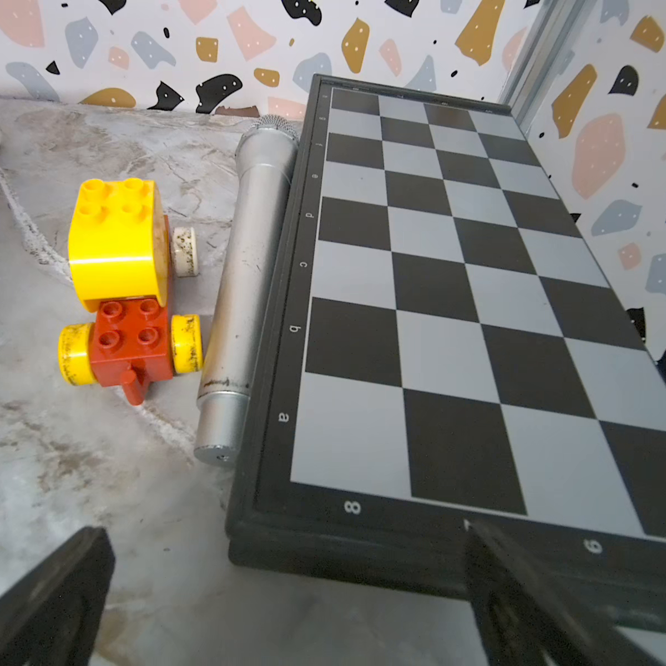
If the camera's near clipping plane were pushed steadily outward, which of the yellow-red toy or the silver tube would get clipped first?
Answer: the yellow-red toy
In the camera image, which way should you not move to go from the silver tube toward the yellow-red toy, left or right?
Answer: right
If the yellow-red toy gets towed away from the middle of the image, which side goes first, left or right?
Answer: left
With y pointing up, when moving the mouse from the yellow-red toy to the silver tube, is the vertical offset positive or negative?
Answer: positive
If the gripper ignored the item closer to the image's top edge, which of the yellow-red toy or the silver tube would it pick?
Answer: the yellow-red toy
